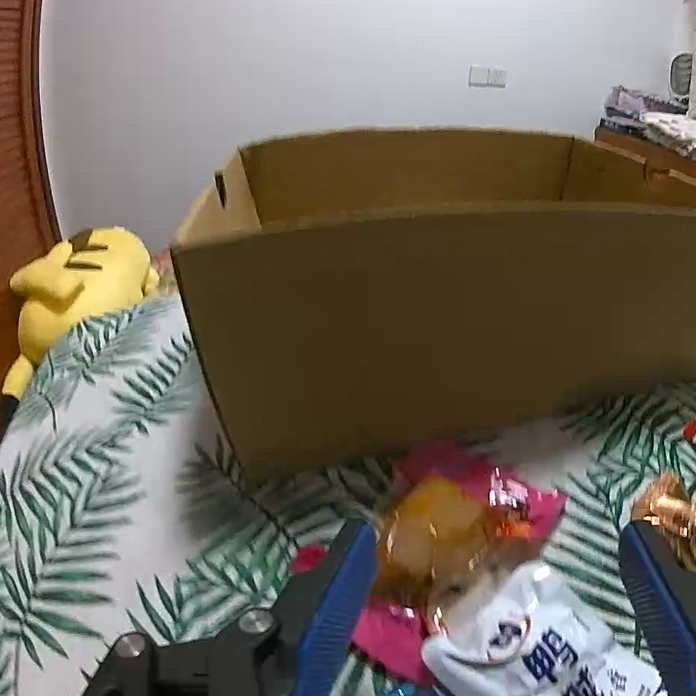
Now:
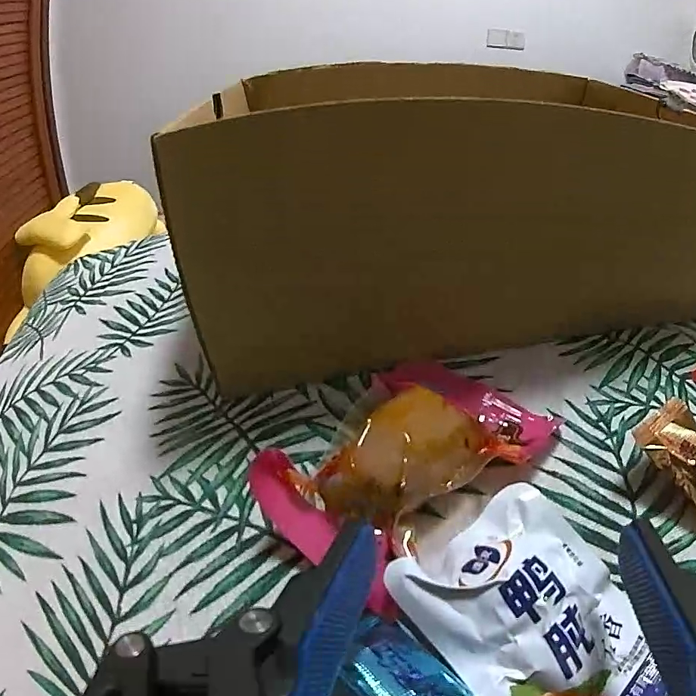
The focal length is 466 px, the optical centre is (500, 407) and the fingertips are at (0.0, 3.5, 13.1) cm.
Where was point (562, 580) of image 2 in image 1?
[574, 647]
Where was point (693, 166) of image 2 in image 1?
[680, 248]
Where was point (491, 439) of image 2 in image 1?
[503, 521]
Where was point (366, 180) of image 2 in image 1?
[381, 292]
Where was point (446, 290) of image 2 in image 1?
[455, 380]
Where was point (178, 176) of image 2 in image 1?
[200, 288]
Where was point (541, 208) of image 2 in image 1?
[541, 303]
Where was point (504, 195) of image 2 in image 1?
[508, 296]
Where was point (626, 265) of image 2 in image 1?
[619, 343]
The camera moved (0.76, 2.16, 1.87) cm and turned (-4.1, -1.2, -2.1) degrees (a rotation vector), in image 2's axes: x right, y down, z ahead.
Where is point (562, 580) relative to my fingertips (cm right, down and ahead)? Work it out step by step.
In image 1: (574, 647)
Lens distortion: too large to triangulate
Estimated depth ≈ 12.6 cm
Right of the camera ≈ 1.8 cm
Down from the camera ≈ 5.0 cm
From the fingertips = (right, down, depth) - fingertips = (1.8, 5.0, 12.6) - (0.0, 3.5, 13.1) = (1.8, 1.5, -0.5) cm
Between the fingers? maybe
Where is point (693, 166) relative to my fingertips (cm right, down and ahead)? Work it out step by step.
In image 1: (680, 248)
Lens distortion: too large to triangulate
Estimated depth ≈ 18.6 cm
Right of the camera ≈ 9.1 cm
Down from the camera ≈ -11.5 cm
From the fingertips = (right, down, depth) - fingertips = (9.1, -11.5, 18.6) - (0.0, 3.5, 13.1) = (9.1, -15.0, 5.5) cm
Between the fingers? no
